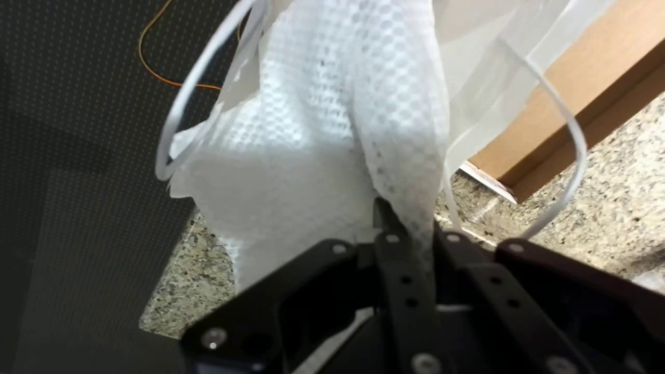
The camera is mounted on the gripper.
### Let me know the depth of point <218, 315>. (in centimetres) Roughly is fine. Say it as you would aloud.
nine centimetres

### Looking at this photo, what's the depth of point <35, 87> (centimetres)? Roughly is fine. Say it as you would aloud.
one hundred thirty-five centimetres

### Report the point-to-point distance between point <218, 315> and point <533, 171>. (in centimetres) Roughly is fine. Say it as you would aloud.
sixty-eight centimetres

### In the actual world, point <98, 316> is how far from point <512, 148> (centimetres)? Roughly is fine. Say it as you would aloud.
two hundred thirty-nine centimetres

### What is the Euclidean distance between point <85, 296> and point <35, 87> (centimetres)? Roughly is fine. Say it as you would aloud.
one hundred twenty-two centimetres

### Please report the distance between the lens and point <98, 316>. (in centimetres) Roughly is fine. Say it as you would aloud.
two hundred seventeen centimetres

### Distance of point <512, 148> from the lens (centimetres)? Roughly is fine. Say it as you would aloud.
sixty-three centimetres

